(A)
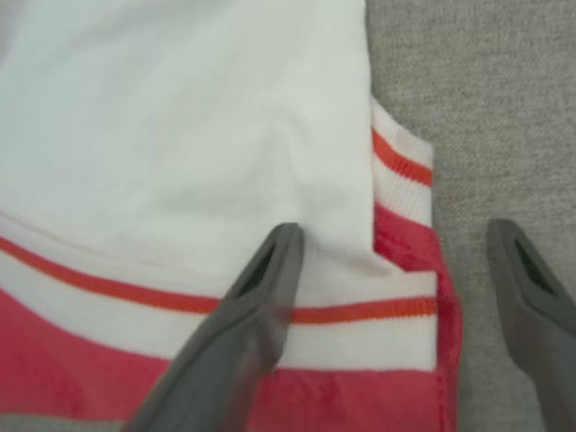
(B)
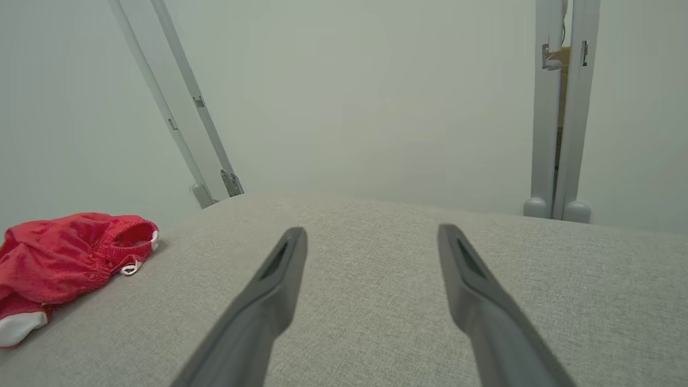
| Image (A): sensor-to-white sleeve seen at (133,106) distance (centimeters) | 13 |
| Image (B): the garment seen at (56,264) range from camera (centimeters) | 39 |
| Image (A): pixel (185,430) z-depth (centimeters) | 7 |
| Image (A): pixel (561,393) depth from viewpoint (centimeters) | 6 |
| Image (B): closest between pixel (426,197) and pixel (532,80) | pixel (532,80) |
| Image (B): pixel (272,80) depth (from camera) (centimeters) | 89 |
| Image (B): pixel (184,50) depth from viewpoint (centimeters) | 106 |
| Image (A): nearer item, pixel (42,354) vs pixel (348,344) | pixel (348,344) |
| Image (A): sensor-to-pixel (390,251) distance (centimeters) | 9 |
